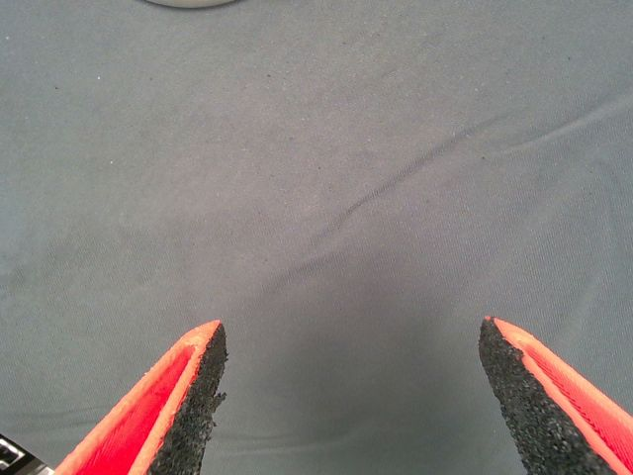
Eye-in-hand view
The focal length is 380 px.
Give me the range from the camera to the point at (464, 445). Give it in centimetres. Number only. 20.8
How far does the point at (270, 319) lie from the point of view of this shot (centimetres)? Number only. 20.1
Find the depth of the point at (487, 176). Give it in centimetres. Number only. 19.5
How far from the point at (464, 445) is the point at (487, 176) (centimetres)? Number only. 14.7
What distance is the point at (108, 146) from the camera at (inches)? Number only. 7.5
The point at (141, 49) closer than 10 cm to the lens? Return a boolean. false
